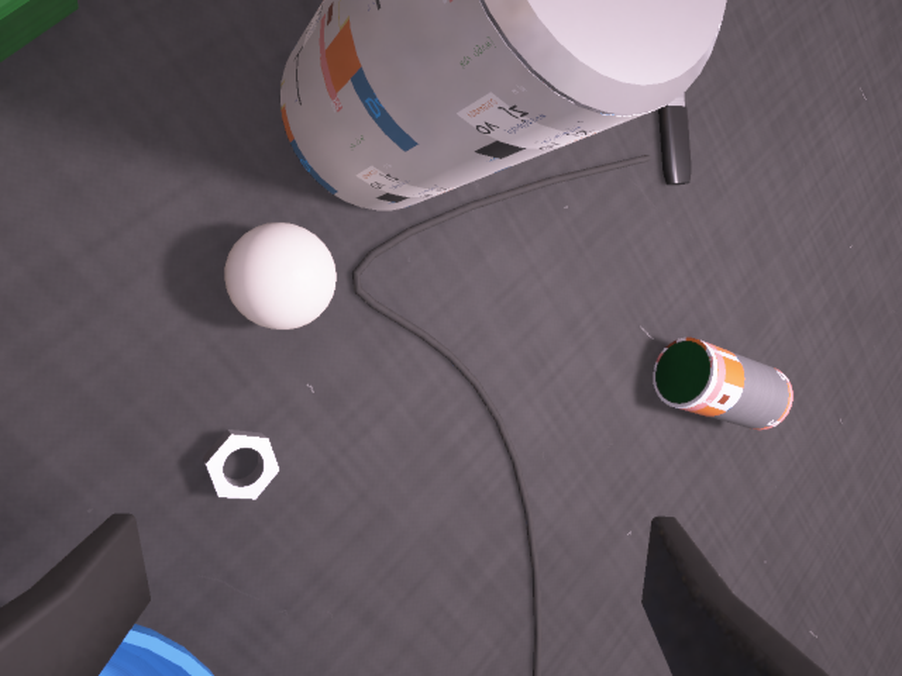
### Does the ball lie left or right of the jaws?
left

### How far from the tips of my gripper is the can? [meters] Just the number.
0.087

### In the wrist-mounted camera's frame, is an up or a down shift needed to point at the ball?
up

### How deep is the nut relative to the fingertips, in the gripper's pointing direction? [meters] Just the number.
0.082

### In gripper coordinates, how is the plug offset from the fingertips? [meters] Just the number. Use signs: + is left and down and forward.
[-0.114, -0.069, 0.208]

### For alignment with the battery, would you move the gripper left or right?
right

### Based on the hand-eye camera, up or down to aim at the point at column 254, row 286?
up

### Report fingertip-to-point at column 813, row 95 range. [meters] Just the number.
0.371

